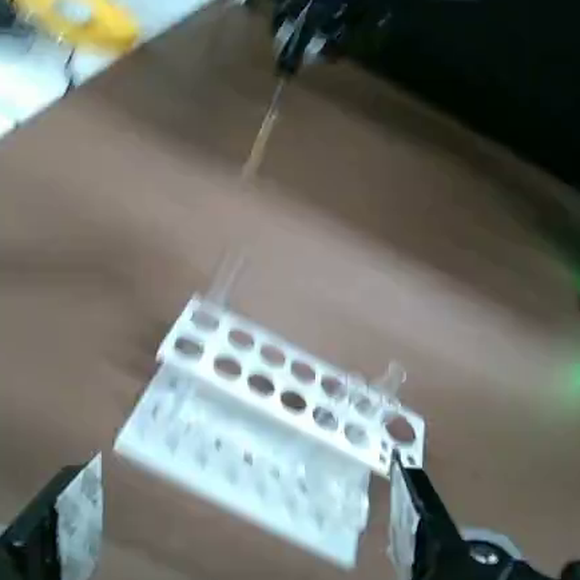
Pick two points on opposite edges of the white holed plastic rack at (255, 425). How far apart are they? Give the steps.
Real size ≈ 22.0 cm
Opposite edges: (157, 372), (369, 476)
Size in the image = √((369 − 157)² + (476 − 372)²) = 236 px
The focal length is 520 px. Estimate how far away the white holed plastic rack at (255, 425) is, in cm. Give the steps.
Distance = focal length × real size ÷ size in the image = 520 × 22.0 ÷ 236 = 48.5 cm
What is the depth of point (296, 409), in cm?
40.8
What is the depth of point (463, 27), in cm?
128.1
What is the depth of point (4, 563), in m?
0.09
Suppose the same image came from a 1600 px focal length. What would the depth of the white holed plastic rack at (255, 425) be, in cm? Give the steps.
Distance = focal length × real size ÷ size in the image = 1600 × 22.0 ÷ 236 = 149.2 cm
